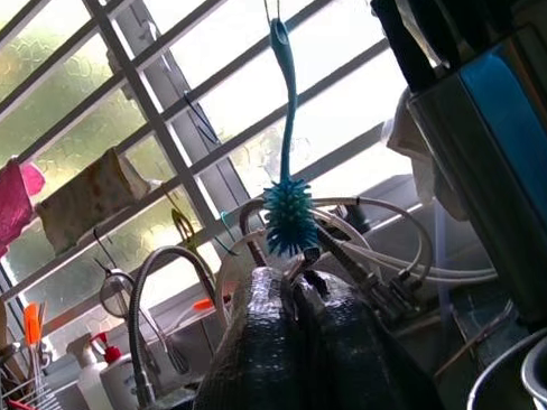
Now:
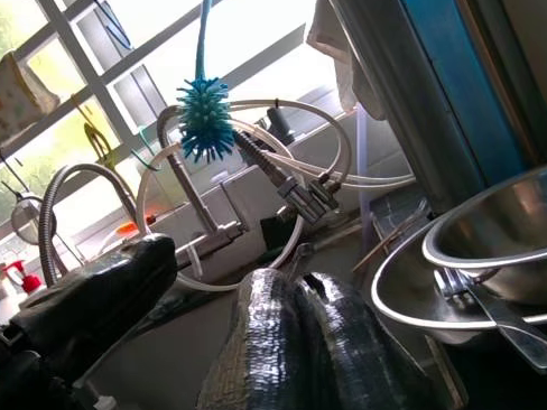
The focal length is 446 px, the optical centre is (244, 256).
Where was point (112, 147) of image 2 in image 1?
[195, 230]
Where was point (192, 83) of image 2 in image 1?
[278, 184]
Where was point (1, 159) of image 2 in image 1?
[95, 238]
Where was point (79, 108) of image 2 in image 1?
[167, 194]
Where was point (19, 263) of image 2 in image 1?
[103, 335]
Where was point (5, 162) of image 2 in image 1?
[98, 241]
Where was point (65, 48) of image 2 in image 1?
[159, 143]
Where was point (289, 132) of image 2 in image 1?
[365, 221]
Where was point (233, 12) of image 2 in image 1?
[313, 113]
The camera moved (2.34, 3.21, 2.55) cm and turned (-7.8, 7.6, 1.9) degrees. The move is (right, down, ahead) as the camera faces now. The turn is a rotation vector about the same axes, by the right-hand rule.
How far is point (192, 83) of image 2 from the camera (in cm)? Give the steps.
Match in image 1: (278, 184)
Lens distortion: small
With the camera's turn undone = (278, 184) rotated by (7.8, -7.6, -1.9) degrees = (215, 120)
Parallax in y = 120 − 83 = 37 px
Pixels from centre = 120 − 256 = -136 px
Depth = (focal length × move down − pixels from centre × move ahead) / parallax = (446 × 3.21 − (-136) × 2.55) / 37 = (1431.66 − (-346.8)) / 37 = 1778.46 / 37 = 48.1 cm
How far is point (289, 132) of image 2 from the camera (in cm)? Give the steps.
Match in image 1: (365, 221)
Lens distortion: small
With the camera's turn undone = (365, 221) rotated by (7.8, -7.6, -1.9) degrees = (303, 158)
Parallax in y = 158 − 132 = 26 px
Pixels from centre = 158 − 256 = -98 px
Depth = (focal length × move down − pixels from centre × move ahead) / parallax = (446 × 3.21 − (-98) × 2.55) / 26 = (1431.66 − (-249.9)) / 26 = 1681.56 / 26 = 64.7 cm
